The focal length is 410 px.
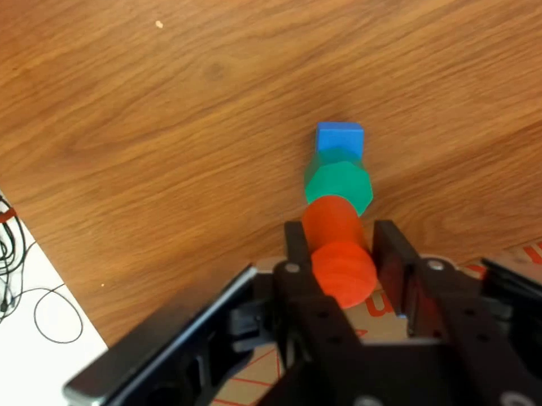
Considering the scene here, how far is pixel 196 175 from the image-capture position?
0.334m

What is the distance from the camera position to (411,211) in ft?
1.078

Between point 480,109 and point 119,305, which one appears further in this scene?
point 119,305

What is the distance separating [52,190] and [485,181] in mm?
349

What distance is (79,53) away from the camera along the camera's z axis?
308 millimetres

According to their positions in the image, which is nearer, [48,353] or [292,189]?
[292,189]

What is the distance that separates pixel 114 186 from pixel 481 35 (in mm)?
298

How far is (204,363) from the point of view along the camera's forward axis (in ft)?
0.330

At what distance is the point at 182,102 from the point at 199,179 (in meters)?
0.062

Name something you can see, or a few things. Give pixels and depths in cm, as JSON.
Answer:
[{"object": "cylinder", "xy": [346, 276], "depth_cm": 16.6}]

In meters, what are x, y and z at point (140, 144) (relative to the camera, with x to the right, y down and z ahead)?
(-0.103, -0.046, 0.329)

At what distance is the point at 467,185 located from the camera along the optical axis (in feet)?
1.043

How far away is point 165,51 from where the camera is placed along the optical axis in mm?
302

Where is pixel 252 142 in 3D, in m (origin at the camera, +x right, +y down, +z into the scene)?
(-0.015, -0.047, 0.320)

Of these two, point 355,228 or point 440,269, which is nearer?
point 440,269

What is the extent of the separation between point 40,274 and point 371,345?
1.397 meters

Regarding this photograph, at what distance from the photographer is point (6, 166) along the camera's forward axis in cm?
34.5

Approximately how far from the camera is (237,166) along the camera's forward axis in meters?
0.328
